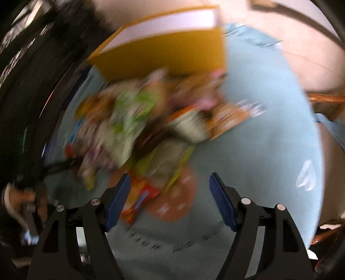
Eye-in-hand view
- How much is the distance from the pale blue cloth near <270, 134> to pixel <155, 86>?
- 0.198 m
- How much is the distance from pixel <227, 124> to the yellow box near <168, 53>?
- 0.166 m
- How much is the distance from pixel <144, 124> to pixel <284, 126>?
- 0.233 m
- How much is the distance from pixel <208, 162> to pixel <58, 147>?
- 0.441 m
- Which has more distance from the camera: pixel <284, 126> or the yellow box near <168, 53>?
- The yellow box near <168, 53>
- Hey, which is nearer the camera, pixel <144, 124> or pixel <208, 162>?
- Pixel <144, 124>
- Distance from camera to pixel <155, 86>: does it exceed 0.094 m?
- Yep
